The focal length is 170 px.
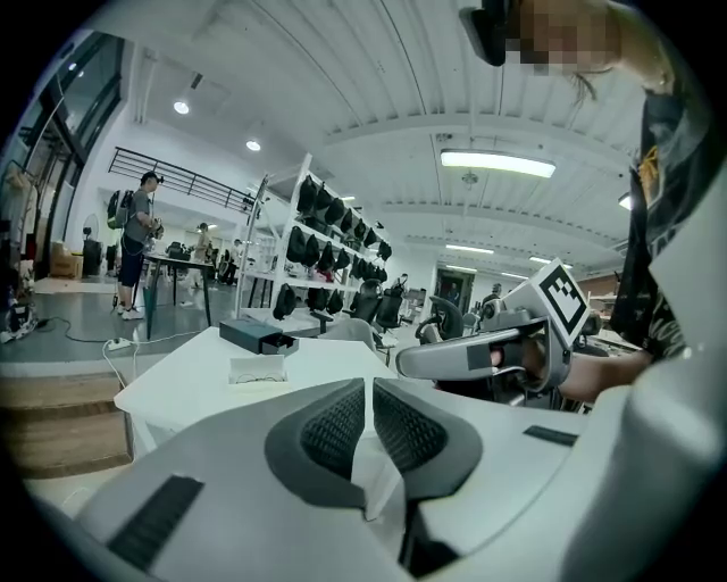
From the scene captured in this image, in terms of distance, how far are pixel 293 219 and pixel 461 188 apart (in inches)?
102.35

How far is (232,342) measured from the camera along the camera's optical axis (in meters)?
0.583

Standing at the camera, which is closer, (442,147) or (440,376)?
(440,376)

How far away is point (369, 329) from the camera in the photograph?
4.504ft

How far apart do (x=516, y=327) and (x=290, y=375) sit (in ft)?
1.910

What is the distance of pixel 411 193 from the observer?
283.4cm

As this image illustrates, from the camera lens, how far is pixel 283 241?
3.627 ft

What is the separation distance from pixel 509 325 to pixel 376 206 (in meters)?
3.862

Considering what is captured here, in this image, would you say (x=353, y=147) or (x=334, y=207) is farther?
(x=353, y=147)

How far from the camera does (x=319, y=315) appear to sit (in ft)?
5.125

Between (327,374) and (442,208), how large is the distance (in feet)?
11.238

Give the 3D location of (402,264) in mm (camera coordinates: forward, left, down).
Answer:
(4747, -1025, -827)

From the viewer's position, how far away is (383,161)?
6.919ft

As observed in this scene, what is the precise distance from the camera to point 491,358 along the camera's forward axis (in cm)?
11.1

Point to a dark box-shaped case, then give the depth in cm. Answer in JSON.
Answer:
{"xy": [260, 334], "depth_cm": 58.8}

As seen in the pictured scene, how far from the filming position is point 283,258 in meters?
1.126

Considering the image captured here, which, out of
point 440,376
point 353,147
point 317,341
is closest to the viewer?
point 440,376

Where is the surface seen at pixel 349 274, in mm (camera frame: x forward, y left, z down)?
(1960, 197, -219)
